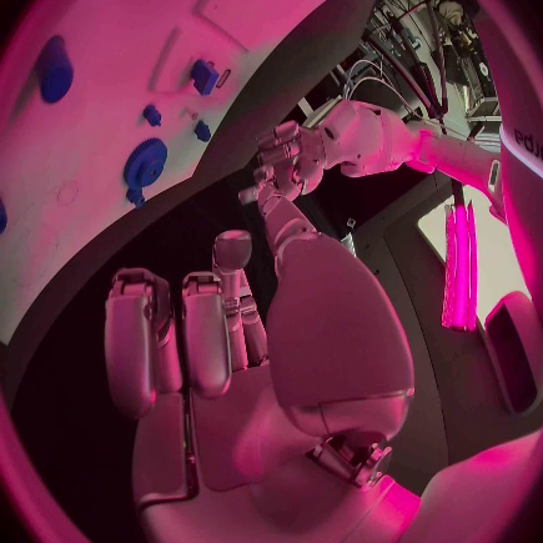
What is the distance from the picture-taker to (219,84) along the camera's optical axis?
0.153 m

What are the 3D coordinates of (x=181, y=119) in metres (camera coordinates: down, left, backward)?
(-0.155, 0.116, -0.164)

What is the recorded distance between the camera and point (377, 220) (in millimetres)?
2783

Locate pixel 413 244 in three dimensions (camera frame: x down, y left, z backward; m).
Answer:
(-0.291, -1.934, -1.799)

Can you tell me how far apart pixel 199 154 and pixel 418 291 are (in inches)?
83.70

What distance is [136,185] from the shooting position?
16.2 centimetres

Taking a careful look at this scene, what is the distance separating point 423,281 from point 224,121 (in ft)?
7.107

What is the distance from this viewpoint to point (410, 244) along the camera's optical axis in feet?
6.079

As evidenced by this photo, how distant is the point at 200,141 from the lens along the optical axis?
0.822ft

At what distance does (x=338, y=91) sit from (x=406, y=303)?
5.987 ft

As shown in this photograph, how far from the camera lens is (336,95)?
110.4 cm

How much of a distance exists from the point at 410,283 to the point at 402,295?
5.80 inches

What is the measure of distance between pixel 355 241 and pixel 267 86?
3.161 meters

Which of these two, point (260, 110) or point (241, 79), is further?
point (260, 110)

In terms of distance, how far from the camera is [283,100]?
391mm

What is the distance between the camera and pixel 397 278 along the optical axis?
5.765ft

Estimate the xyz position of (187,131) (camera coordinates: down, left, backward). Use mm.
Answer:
(-163, 123, -197)

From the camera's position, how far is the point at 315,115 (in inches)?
50.39

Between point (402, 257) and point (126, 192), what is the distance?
2572 millimetres
